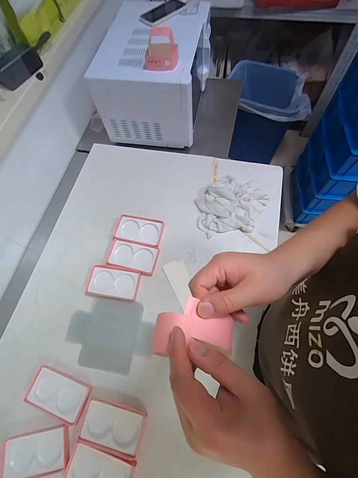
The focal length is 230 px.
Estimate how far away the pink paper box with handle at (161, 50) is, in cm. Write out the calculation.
Edges: (161, 26), (161, 71)
Actual size ≈ 12.1 cm
Size in pixels = 71 - 26 = 45 px
Distance = focal length · actual size / size in pixels = 230 · 12.1 / 45 = 61.8 cm
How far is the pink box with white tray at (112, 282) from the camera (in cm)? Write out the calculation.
Edges: (89, 277), (138, 288)
Actual size ≈ 14.6 cm
Size in pixels = √((138 - 89)² + (288 - 277)²) = 50 px
Distance = focal length · actual size / size in pixels = 230 · 14.6 / 50 = 67.2 cm
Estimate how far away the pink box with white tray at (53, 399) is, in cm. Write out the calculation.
Edges: (31, 383), (83, 407)
Actual size ≈ 14.1 cm
Size in pixels = √((83 - 31)² + (407 - 383)²) = 57 px
Distance = focal length · actual size / size in pixels = 230 · 14.1 / 57 = 56.9 cm
